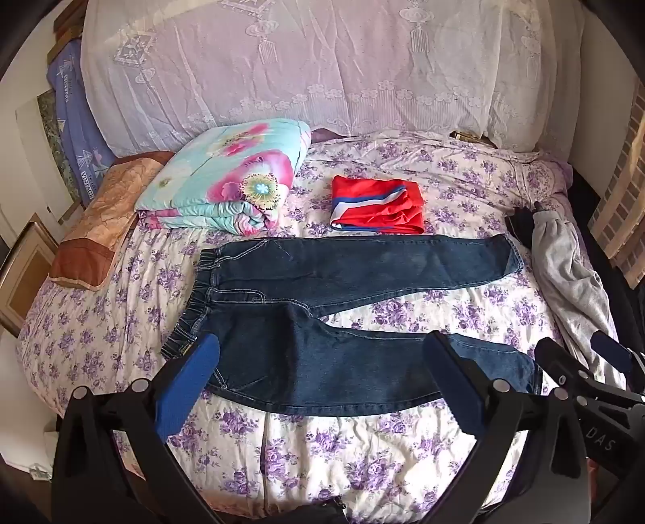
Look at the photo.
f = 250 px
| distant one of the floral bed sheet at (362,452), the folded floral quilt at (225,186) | the folded floral quilt |
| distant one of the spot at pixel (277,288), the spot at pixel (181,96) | the spot at pixel (181,96) |
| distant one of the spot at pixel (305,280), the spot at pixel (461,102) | the spot at pixel (461,102) |
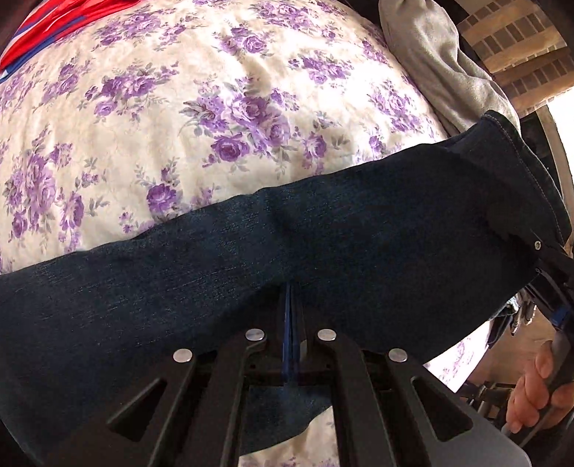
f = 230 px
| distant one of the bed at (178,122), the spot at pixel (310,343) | the bed at (178,122) |
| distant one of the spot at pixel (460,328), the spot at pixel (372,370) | the spot at pixel (460,328) |
